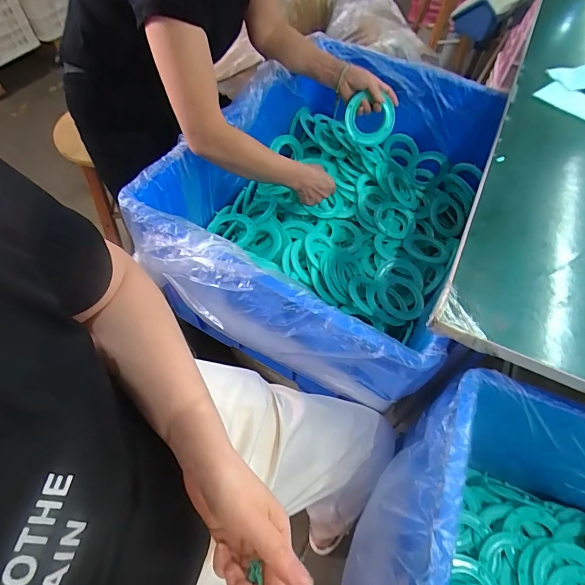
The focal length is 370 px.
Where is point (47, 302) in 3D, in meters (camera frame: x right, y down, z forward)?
(-0.141, 0.006, 0.214)

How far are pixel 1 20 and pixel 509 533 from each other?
2.493 metres

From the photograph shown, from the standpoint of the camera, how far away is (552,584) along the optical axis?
21.44 inches

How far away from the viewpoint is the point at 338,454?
52.6 cm

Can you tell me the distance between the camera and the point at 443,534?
14.19 inches

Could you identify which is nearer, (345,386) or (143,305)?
(143,305)

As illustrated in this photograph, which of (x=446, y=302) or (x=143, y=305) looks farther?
(x=446, y=302)

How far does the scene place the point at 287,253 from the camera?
776 mm

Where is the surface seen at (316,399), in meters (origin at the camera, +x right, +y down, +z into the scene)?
(0.037, 0.166, 0.577)

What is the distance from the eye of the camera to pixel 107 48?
0.634 meters

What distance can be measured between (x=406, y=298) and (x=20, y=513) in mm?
762

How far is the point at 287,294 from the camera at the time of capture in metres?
0.499

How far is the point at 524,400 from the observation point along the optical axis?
1.470 ft

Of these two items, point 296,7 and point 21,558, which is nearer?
point 21,558

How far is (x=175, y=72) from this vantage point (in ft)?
1.876

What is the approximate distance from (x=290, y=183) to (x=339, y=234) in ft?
0.676

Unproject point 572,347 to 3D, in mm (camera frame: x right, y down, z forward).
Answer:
(312, 61, 415)

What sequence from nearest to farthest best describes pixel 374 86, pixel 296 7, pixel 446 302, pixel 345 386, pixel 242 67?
pixel 446 302, pixel 345 386, pixel 374 86, pixel 242 67, pixel 296 7

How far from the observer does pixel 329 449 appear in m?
0.519

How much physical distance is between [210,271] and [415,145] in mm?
729

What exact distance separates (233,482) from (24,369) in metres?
0.166

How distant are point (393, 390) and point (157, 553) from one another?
384 mm

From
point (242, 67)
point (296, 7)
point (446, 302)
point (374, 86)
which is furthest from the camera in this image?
point (296, 7)
